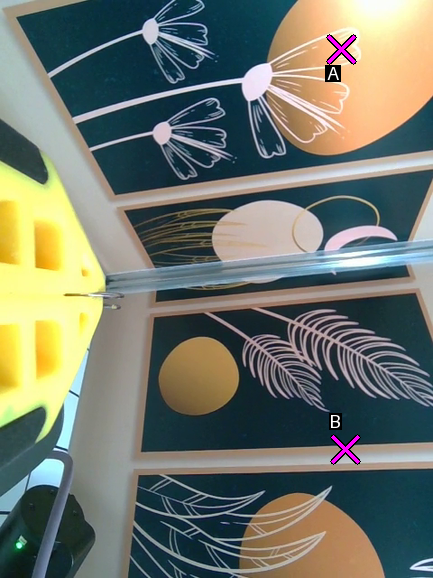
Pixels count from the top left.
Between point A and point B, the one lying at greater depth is point B.
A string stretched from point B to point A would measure 0.652m.
